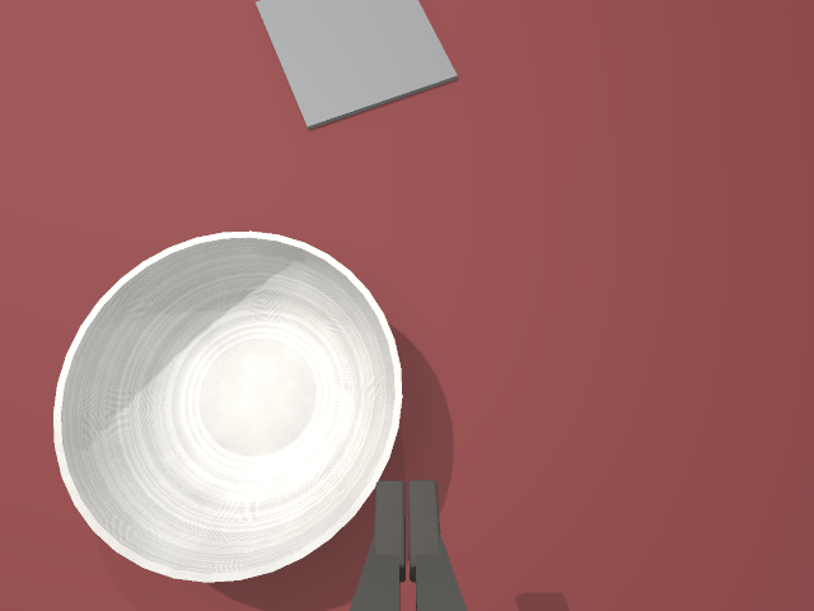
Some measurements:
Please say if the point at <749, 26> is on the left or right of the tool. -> Right
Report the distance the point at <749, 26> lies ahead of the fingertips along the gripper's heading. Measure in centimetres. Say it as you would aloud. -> Twenty-seven centimetres
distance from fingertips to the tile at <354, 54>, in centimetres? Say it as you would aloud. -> Twenty-five centimetres
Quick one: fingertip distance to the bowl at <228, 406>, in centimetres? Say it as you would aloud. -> Thirteen centimetres
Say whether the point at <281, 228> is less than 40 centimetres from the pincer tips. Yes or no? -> Yes
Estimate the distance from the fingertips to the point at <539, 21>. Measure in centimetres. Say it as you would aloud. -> Twenty-nine centimetres
